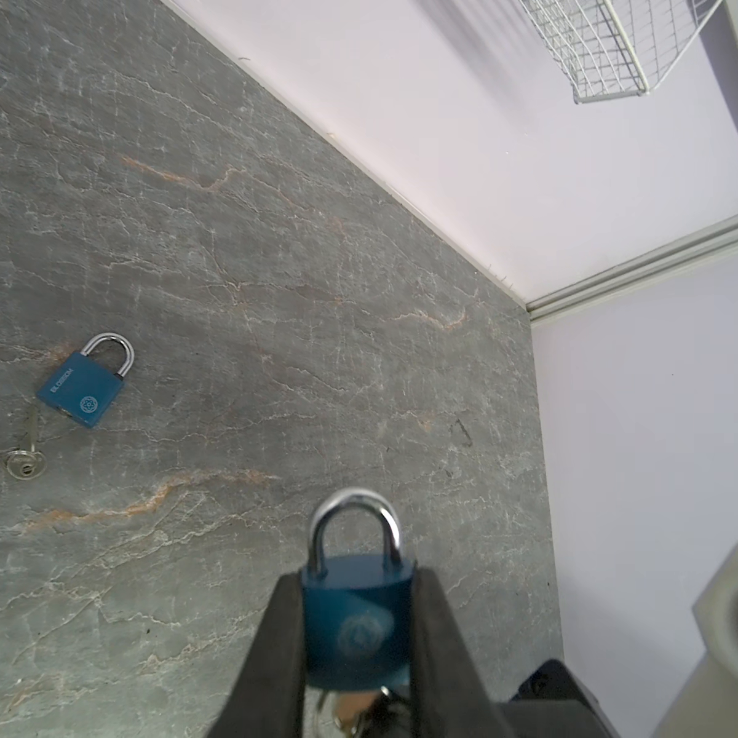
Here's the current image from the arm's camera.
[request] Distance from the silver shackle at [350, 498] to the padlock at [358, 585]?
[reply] 1.6 cm
